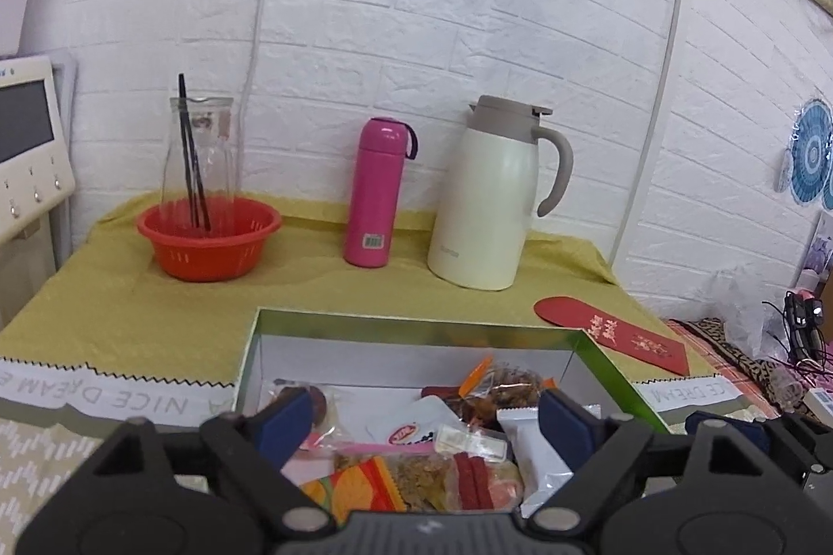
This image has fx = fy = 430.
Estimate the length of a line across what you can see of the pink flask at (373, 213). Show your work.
Physical size ≈ 20.1 cm
Edge pixels: (363, 267), (393, 119)
Size in the image = √((393 - 363)² + (267 - 119)²) = 151 px
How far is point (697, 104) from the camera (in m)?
0.667
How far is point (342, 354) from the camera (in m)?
0.326
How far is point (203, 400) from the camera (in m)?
0.288
